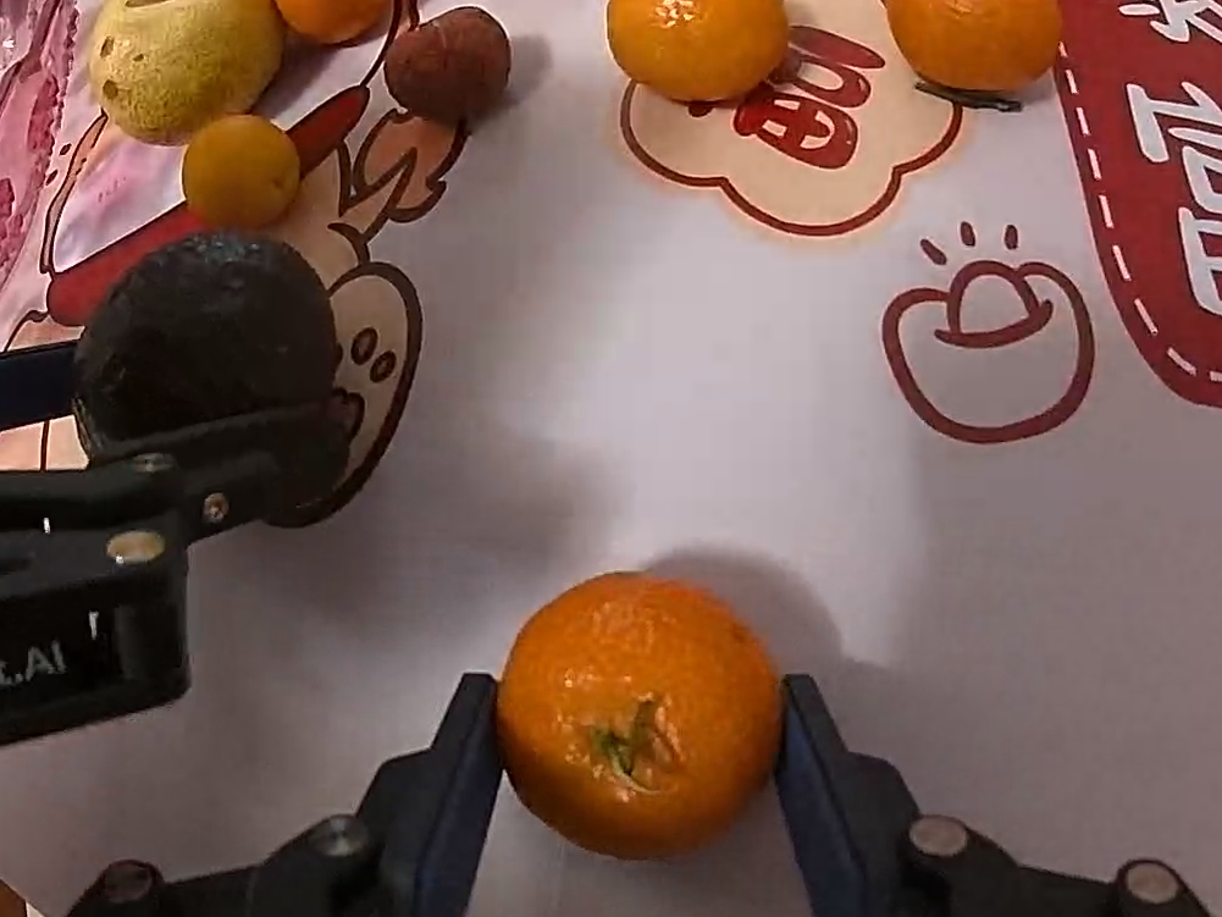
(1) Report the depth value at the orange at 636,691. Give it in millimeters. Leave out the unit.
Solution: 94
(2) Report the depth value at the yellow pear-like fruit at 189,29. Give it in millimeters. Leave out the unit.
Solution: 150
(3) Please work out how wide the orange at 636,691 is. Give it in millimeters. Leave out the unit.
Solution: 40
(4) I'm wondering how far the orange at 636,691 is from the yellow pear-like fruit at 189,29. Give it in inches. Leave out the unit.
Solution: 8
